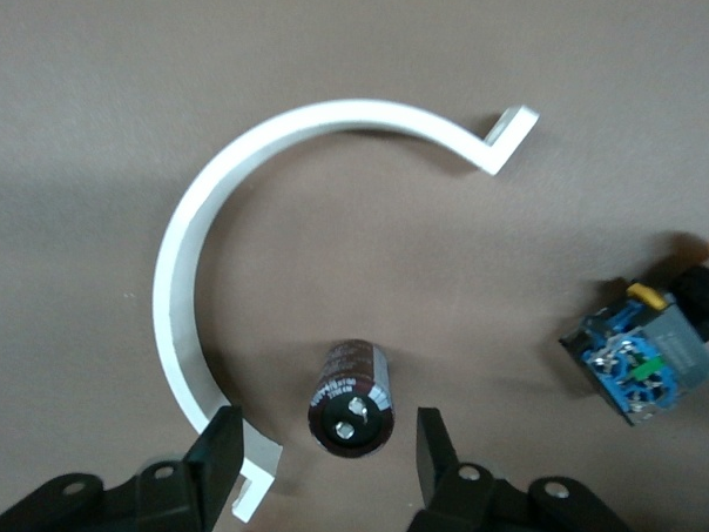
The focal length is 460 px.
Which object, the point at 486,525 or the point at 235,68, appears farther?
the point at 235,68

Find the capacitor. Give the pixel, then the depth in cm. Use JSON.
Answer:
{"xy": [353, 398], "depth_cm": 15.6}

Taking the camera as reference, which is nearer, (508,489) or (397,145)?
(508,489)

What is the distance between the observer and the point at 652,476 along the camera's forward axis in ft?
0.670

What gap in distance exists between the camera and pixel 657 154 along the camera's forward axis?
185mm

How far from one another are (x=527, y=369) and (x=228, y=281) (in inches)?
5.38

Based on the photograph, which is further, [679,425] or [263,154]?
[679,425]

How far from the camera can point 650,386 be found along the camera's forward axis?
169mm

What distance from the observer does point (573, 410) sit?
201 mm

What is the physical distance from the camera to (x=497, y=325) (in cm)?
19.7

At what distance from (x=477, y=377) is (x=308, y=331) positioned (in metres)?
0.077

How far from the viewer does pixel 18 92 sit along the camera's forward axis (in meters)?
0.190

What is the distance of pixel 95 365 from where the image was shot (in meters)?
0.205

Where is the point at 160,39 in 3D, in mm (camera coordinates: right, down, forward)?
(-79, -92, 185)

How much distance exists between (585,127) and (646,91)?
0.027 m

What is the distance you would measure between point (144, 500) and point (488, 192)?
159mm

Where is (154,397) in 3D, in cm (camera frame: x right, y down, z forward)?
(-9.1, 6.0, 20.6)

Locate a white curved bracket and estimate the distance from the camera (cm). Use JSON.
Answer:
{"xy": [176, 291], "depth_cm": 18.0}

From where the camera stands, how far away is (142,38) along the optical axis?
18.5 cm
